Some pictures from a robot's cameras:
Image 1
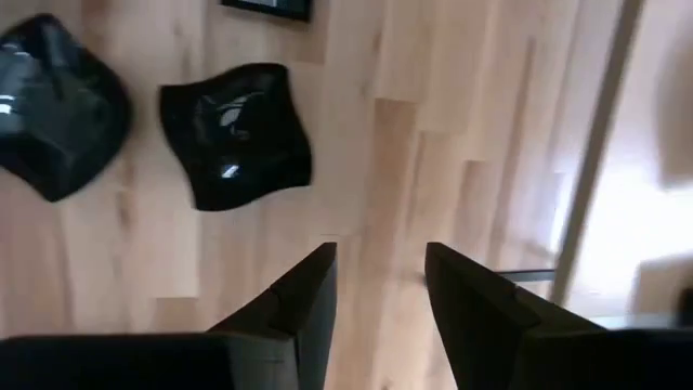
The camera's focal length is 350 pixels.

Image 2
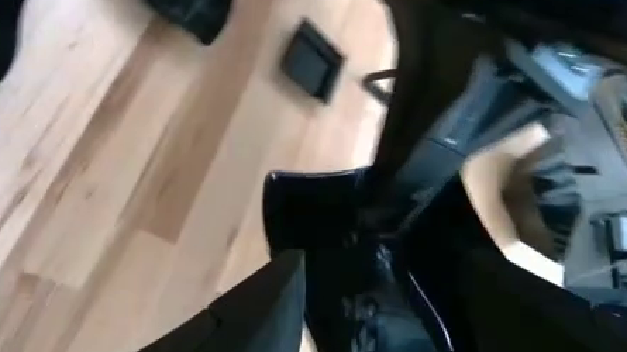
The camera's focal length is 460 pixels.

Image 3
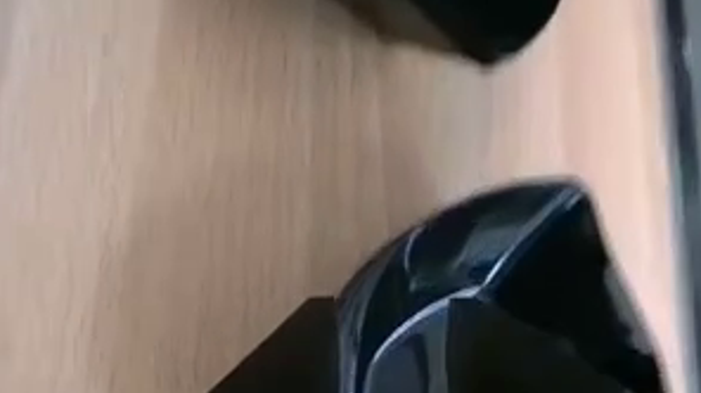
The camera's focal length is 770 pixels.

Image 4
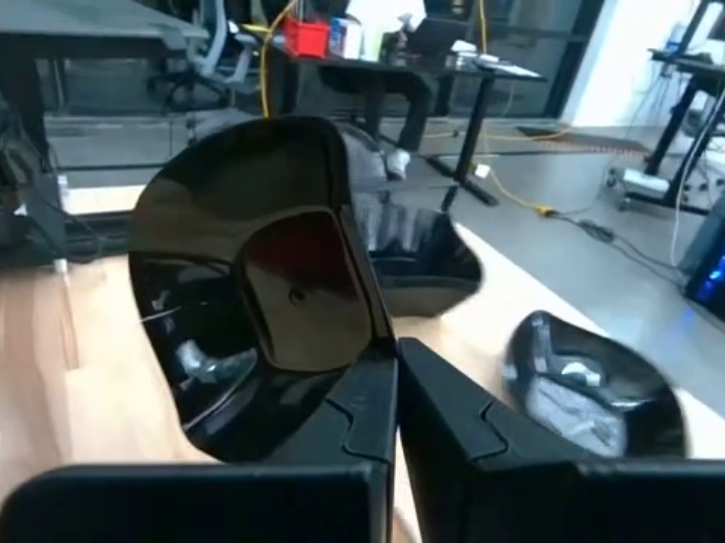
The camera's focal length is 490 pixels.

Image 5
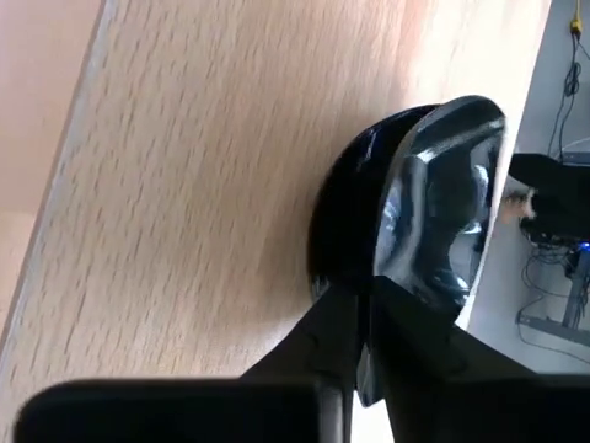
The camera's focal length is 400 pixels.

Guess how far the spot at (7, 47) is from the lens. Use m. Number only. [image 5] 0.197
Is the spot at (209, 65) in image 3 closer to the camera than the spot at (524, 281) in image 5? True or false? True.
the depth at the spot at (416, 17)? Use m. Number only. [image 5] 0.147
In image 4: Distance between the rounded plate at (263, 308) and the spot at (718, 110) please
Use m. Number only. 3.803
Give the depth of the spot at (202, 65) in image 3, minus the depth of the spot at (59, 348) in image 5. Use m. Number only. 0.081
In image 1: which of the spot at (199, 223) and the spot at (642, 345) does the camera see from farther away spot at (199, 223)
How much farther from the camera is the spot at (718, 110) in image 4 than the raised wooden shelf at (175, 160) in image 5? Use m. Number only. 2.939
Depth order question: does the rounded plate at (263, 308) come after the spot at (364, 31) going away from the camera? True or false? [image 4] False.
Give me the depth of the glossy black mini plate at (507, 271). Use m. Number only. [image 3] 0.169
